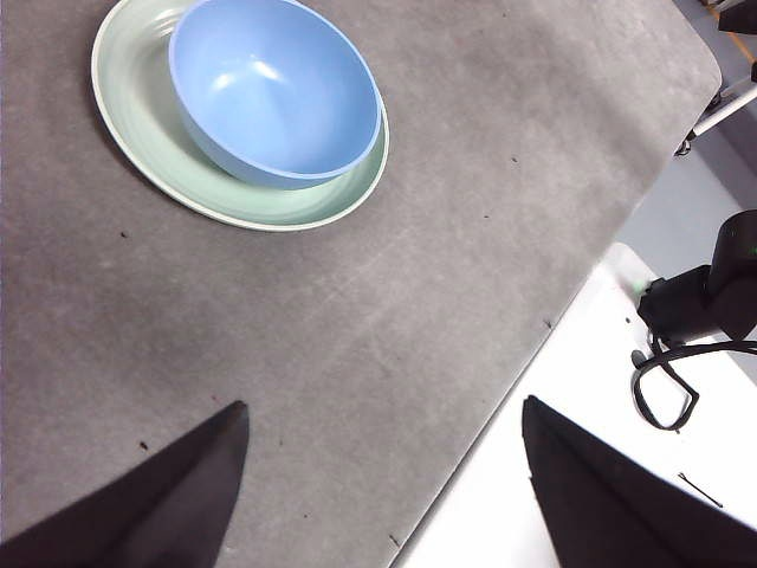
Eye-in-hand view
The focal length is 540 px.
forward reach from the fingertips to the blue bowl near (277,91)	32 centimetres
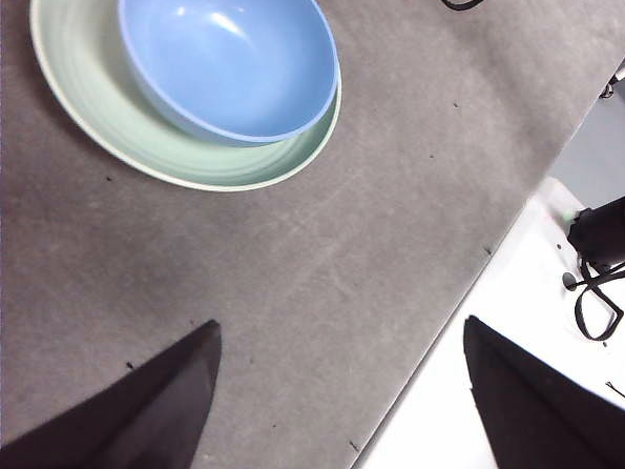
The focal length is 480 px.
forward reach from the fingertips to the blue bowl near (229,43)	31 centimetres
